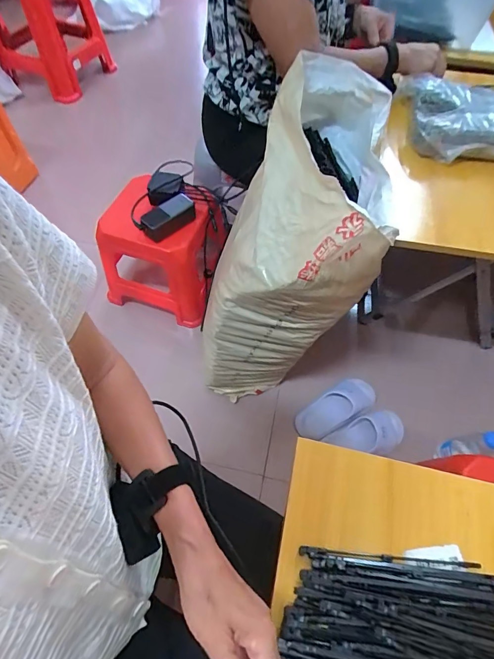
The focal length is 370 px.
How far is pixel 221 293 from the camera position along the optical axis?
0.717 m

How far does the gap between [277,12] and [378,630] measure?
34.25 inches

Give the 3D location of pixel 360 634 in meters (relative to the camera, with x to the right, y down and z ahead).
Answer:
(0.098, 0.265, 0.325)

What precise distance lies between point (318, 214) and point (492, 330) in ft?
2.667

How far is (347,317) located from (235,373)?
0.442 m

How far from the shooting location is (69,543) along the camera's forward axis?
264 mm

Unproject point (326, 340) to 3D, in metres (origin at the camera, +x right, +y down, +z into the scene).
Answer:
(0.249, 0.035, 1.168)

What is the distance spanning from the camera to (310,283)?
0.565 m

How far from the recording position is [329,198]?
1.648ft

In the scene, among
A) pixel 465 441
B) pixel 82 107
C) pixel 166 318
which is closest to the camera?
pixel 465 441

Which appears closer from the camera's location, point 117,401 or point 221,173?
point 117,401

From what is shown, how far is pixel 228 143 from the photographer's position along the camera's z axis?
0.865 metres

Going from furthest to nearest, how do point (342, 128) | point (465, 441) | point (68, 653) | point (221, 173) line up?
point (221, 173), point (465, 441), point (342, 128), point (68, 653)

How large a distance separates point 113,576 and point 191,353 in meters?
0.822

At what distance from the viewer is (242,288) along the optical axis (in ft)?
2.099

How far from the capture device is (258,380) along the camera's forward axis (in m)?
0.943

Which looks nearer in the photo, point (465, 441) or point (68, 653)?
point (68, 653)

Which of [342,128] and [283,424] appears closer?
[342,128]

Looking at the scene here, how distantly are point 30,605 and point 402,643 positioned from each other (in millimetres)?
298

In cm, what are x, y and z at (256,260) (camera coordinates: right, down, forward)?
(1.5, -11.1, 60.0)

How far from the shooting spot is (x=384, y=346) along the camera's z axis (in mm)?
1076

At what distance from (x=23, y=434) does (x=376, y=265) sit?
0.541 metres

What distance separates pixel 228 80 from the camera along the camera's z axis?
0.756 meters
